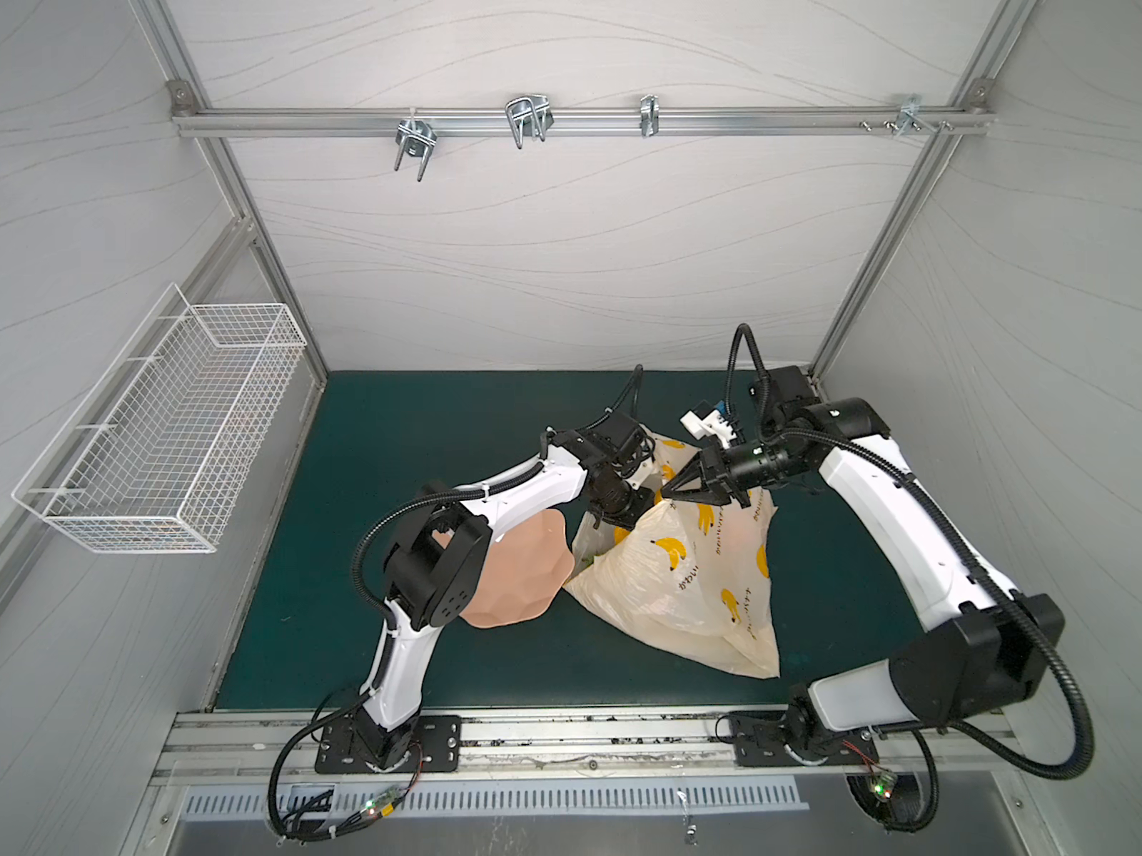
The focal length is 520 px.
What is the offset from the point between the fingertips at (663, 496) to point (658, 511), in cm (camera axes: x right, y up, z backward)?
-0.9, -1.8, 1.3
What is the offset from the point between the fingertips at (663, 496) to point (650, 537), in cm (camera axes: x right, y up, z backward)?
-1.8, -5.6, 0.2
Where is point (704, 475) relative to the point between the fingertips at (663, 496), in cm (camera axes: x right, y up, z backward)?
3.5, 3.8, 7.5
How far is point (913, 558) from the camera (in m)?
0.468
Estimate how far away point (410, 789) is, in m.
0.712
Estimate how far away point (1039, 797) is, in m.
0.725
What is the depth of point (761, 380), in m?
0.655
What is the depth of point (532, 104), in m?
0.786
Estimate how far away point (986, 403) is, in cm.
80.7
